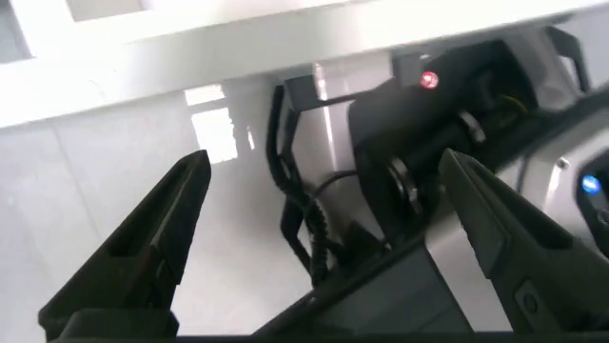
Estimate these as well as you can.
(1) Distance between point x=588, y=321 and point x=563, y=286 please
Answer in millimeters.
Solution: 7
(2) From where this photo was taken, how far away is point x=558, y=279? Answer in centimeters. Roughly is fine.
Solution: 7
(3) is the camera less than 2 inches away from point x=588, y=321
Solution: No.
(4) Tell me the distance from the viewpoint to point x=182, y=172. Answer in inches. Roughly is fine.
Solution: 4
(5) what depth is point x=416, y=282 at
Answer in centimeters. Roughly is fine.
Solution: 22
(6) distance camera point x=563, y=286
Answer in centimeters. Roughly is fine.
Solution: 7
